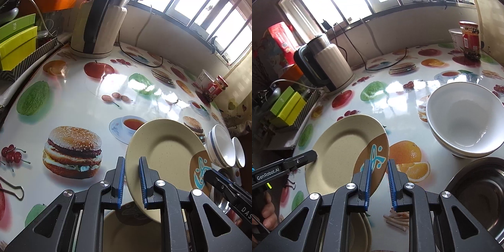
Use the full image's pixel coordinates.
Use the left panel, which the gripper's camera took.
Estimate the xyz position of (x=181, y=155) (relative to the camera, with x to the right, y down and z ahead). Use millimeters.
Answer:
(80, 42, 154)

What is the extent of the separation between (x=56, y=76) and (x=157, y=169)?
27.6 centimetres

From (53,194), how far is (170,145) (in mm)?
181

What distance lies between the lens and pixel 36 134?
0.507ft

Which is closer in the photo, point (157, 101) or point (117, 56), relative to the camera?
point (157, 101)

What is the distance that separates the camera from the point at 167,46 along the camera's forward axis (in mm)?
481

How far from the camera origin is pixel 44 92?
7.70 inches

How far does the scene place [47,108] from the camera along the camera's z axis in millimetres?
183

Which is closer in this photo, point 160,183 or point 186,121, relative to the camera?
point 160,183

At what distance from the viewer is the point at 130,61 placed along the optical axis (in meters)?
0.368

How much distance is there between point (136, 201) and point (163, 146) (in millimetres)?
79

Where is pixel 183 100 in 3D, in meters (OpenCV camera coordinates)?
(0.189, -0.085, 0.355)

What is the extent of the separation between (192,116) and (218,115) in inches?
10.13

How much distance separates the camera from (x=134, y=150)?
4.96 inches

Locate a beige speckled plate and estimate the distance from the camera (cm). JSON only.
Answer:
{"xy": [162, 151], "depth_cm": 14.6}

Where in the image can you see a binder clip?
(5, 188)

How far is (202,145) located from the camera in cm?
16.6

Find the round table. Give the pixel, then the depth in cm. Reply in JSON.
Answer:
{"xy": [77, 108], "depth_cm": 20.5}

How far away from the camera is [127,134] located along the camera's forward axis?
0.215 m
